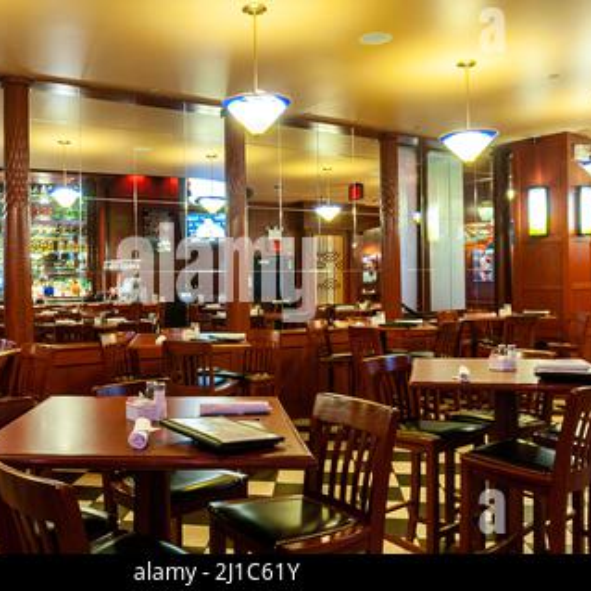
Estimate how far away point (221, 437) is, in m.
2.12
